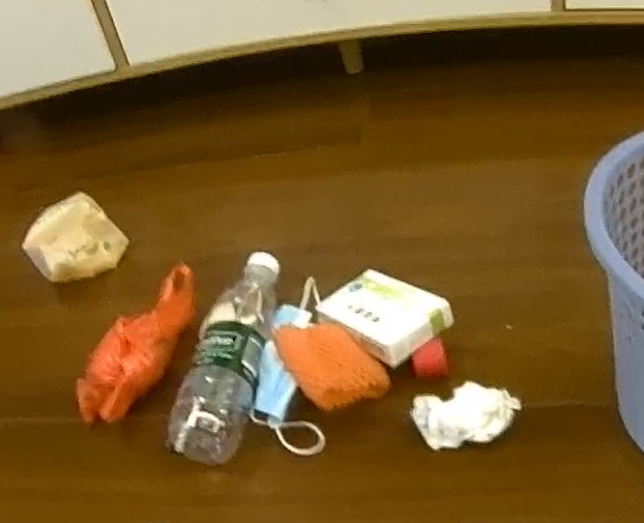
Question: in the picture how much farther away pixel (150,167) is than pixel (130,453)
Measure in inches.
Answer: 13.6 inches.

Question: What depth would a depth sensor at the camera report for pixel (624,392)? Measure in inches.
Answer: 19.5 inches.

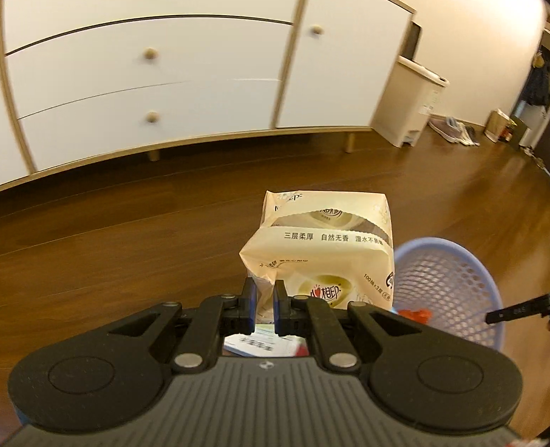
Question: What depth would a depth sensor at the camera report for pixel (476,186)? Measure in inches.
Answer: 41.1 inches.

